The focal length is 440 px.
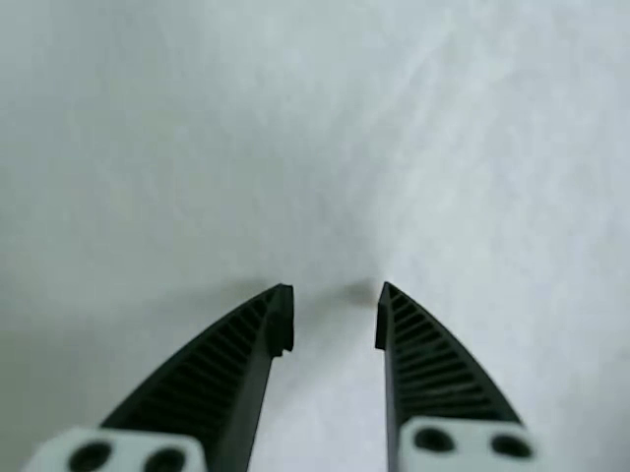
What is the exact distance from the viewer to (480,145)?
0.128 metres

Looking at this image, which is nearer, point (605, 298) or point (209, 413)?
point (209, 413)

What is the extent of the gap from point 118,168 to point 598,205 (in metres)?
0.140

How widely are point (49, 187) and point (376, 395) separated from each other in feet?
0.385

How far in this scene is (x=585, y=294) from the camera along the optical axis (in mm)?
131

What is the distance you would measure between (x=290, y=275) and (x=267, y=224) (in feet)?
0.056

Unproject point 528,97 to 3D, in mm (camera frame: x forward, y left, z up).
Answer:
(126, -60, 39)

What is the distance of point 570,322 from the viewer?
13.2cm

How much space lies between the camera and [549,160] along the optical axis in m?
0.127

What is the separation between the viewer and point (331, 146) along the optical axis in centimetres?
13.0

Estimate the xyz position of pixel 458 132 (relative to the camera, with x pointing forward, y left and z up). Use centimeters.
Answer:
(12.8, -4.1, 2.9)

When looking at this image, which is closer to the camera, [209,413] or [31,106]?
[209,413]

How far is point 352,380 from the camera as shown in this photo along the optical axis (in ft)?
0.446

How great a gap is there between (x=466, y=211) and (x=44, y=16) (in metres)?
0.135

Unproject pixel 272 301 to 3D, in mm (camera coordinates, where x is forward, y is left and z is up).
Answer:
(119, 12, -18)

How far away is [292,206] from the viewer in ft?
0.432

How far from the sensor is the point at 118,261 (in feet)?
0.444

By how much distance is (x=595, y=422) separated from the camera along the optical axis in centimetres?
13.4

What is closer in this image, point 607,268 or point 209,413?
point 209,413

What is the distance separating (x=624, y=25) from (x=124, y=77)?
143mm

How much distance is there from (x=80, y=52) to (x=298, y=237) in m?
0.083
